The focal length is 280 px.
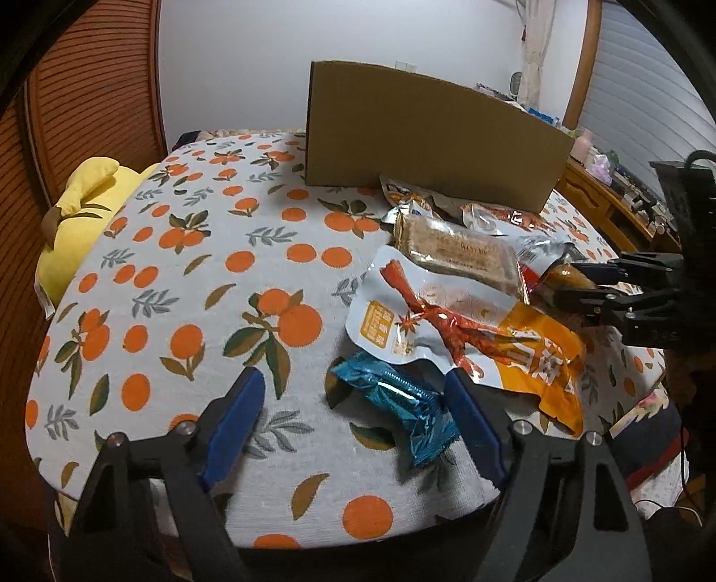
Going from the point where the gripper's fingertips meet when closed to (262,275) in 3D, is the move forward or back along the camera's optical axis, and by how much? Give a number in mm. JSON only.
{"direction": "forward", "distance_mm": 37}

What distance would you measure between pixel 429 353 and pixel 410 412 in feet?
0.119

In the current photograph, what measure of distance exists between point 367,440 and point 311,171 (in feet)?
0.747

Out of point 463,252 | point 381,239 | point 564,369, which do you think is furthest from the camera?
point 381,239

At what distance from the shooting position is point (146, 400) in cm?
10.2

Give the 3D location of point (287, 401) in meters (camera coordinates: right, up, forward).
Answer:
(-0.032, -0.048, 0.119)

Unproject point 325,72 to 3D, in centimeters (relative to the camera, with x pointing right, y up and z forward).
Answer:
(-2.4, 17.8, 16.4)

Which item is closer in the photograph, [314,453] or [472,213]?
[314,453]

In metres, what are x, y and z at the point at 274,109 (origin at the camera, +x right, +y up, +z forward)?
(-0.605, 1.401, 1.632)

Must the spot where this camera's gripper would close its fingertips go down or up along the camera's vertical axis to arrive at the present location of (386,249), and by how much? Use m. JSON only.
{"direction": "up", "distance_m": 0.063}

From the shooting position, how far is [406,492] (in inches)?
3.78

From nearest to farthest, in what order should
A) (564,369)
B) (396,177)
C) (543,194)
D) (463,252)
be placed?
(564,369), (463,252), (396,177), (543,194)

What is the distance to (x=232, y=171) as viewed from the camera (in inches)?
10.36

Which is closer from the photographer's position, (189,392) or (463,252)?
(189,392)

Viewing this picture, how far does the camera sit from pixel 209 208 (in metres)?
0.212

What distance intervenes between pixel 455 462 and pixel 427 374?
4.7cm

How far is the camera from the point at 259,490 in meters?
0.089

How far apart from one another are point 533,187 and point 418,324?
0.889 ft

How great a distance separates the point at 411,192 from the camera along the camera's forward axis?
0.807 feet

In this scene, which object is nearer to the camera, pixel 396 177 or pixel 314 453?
pixel 314 453

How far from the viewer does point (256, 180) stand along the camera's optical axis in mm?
253

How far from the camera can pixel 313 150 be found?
22.2 cm

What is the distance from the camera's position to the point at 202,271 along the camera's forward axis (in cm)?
16.3

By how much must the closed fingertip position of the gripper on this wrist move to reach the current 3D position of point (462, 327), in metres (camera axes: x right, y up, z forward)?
(0.056, 0.019, 0.005)

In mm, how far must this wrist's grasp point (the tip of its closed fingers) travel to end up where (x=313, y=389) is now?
22

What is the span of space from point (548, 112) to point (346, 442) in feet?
7.875

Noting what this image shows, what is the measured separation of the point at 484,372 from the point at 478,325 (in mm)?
27
